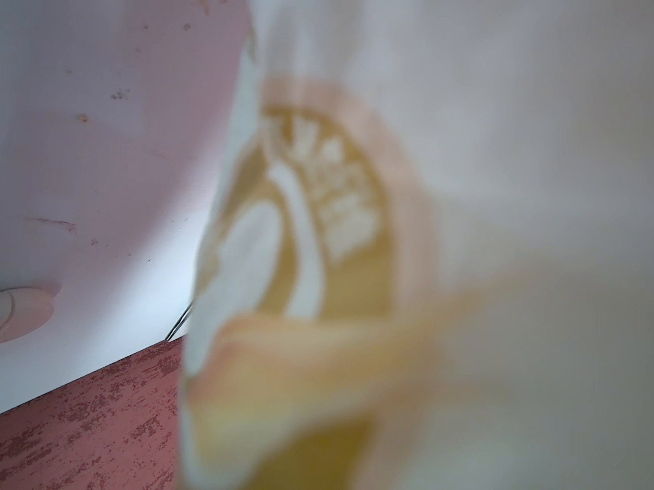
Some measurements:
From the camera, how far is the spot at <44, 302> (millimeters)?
About 223 mm.
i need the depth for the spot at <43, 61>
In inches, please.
About 4.7 in.
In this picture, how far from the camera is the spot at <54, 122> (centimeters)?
About 14.0 cm.
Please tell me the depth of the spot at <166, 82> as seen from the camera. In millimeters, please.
About 155 mm.
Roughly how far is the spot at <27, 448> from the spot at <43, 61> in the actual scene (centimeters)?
About 52.7 cm.
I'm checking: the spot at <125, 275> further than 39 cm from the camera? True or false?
False.
